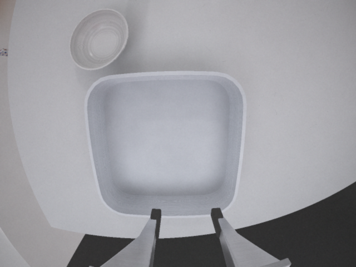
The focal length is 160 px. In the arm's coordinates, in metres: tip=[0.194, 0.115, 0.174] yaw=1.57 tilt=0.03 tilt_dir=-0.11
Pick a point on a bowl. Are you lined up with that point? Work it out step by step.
Bowl: pixel (98, 39)
Going straight down, the gripper lands at: (180, 144)
Gap right in the image ≈ -0.188 m
Gap up in the image ≈ 0.242 m
Image right, in the arm's axes = (cos(yaw), sin(yaw)) = (cos(1.57), sin(1.57)) = (0.001, 1.000)
Image up, in the arm's axes = (-sin(yaw), cos(yaw)) = (-1.000, 0.001)
Move = gap right · image right + gap up · image up = -0.188 · (0.001, 1.000) + 0.242 · (-1.000, 0.001) = (-0.242, -0.188) m
Goal = tip + move = (0.194, 0.115) + (-0.242, -0.188) = (-0.048, -0.073) m
Length of the move = √((-0.242)² + (-0.188)²) = 0.306 m
Lined up (within 0.02 m)? 0.306 ≥ 0.02, so no
